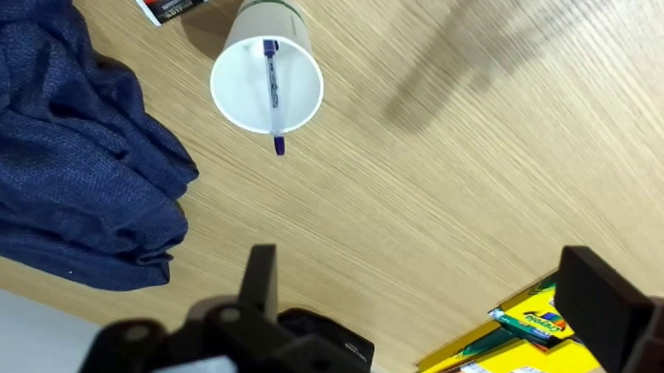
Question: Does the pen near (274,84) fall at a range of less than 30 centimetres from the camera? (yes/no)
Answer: No

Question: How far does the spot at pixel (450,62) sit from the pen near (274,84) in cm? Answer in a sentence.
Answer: In the real scene, the pen near (274,84) and the spot at pixel (450,62) are separated by 19.1 centimetres, point to point.

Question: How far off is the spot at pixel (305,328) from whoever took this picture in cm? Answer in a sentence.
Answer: The distance between the lens and the spot at pixel (305,328) is 82.1 centimetres.

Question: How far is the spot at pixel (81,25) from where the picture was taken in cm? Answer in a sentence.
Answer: The range from the camera to the spot at pixel (81,25) is 45.3 centimetres.

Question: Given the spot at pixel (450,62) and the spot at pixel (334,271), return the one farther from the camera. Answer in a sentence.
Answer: Of the two, the spot at pixel (450,62) and the spot at pixel (334,271), the farther is the spot at pixel (334,271).

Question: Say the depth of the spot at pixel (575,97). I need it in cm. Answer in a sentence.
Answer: The spot at pixel (575,97) sits 56.1 centimetres from the camera.

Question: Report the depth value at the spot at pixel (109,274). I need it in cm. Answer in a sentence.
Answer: The spot at pixel (109,274) has a depth from the camera of 64.1 centimetres.

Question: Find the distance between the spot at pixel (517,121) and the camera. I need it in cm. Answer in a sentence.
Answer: The estimated depth of the spot at pixel (517,121) from the camera is 57.8 centimetres.

